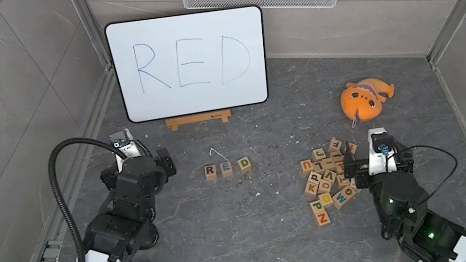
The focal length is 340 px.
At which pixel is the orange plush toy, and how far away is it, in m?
(362, 101), 1.009 m
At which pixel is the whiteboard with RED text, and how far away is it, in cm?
(166, 66), 94.6 cm
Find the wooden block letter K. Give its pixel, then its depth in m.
(311, 190), 0.890 m
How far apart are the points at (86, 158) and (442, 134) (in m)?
1.066
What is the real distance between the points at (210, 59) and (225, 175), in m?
0.323
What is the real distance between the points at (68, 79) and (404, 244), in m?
0.942
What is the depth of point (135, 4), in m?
1.098
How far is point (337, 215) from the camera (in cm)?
87.7
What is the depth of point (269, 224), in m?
0.866
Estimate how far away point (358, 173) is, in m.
0.689
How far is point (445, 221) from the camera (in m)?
0.589
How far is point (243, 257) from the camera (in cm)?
81.6
